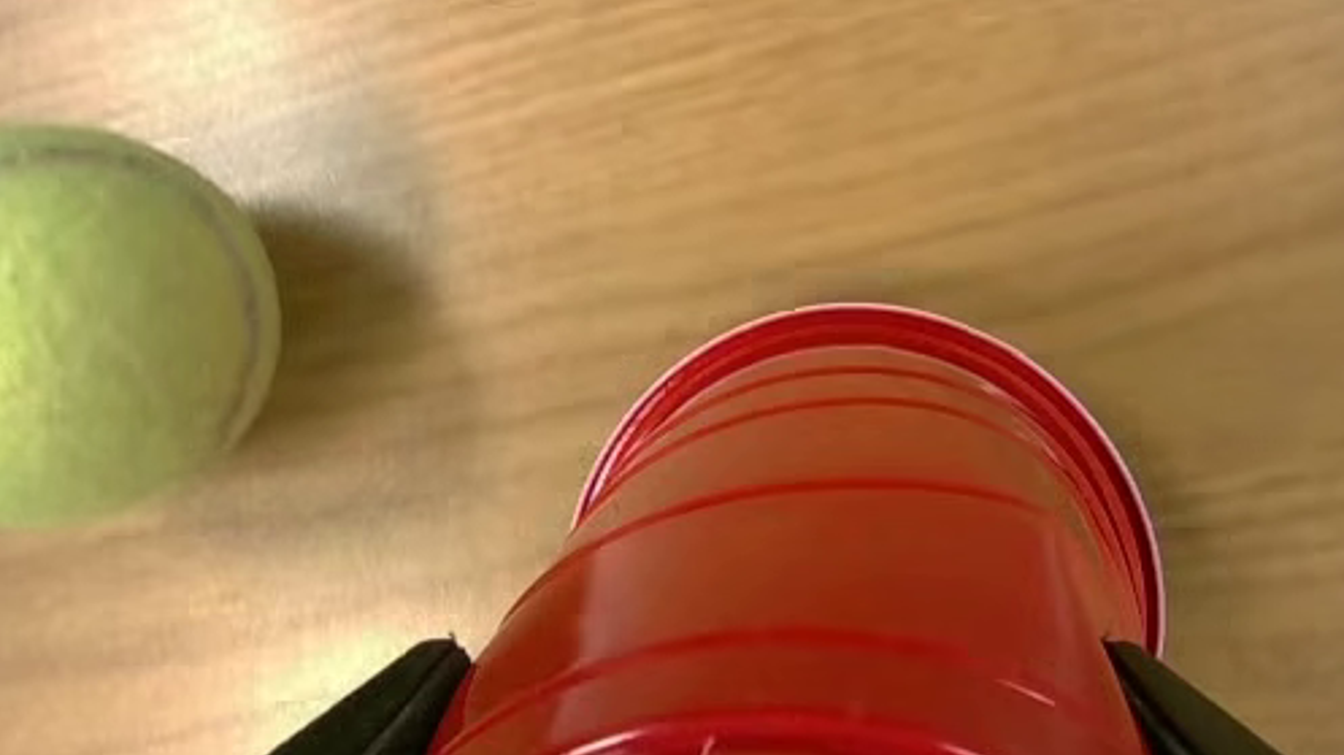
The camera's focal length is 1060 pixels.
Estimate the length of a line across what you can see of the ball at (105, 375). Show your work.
True size ≈ 5.9 cm
Opposite edges: (105, 131), (105, 515)
Size in the image = 515 - 131 = 384 px
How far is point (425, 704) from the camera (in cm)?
8.1
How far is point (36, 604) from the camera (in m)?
0.202
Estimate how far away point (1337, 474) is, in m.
0.184
